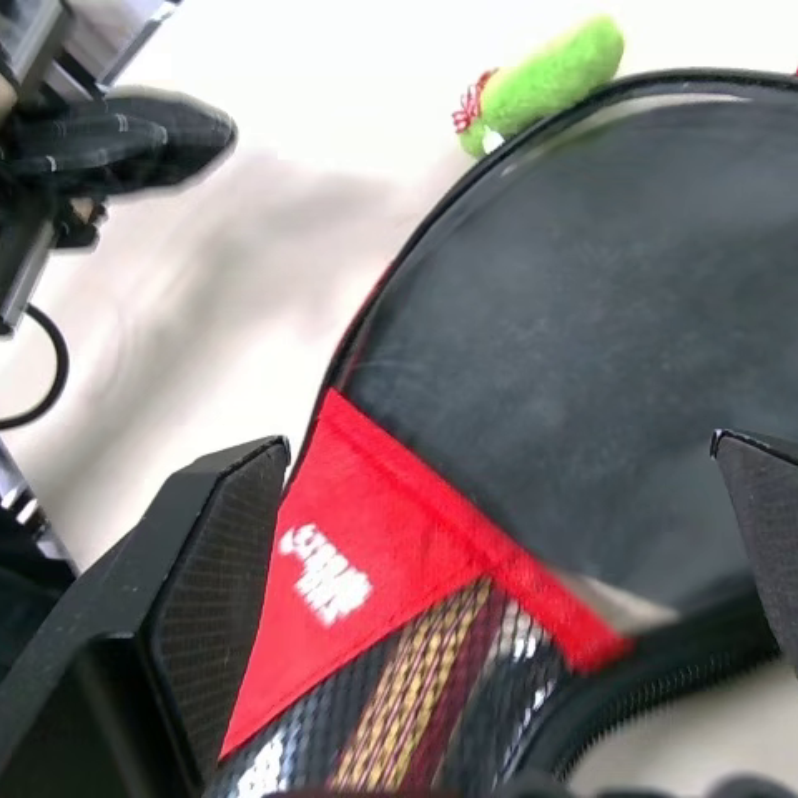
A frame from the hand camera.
Quick check: width of the green plush toy? In cm, please. A rough figure will do. 2 cm.
I want to know how far the green plush toy is from the camera. In cm, please. A rough figure will do. 22 cm.
What is the longest dimension of the green plush toy? In cm, please. A rough figure will do. 7 cm.
